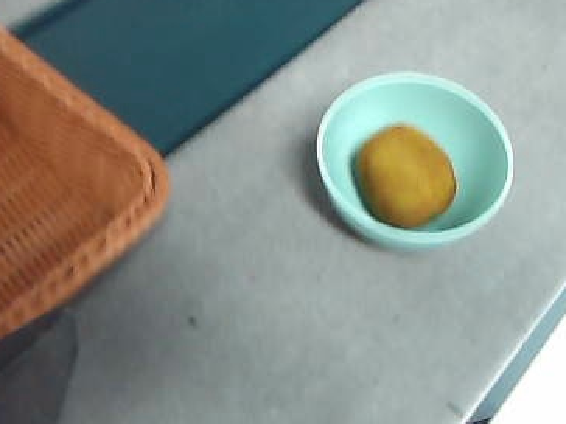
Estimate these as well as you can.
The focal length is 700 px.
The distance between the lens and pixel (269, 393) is 41.0 cm.
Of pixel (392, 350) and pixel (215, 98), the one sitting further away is pixel (215, 98).
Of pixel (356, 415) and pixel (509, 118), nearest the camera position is pixel (356, 415).
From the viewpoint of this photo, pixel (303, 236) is 45.8 cm away.
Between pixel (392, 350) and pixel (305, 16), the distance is 27.0 cm.
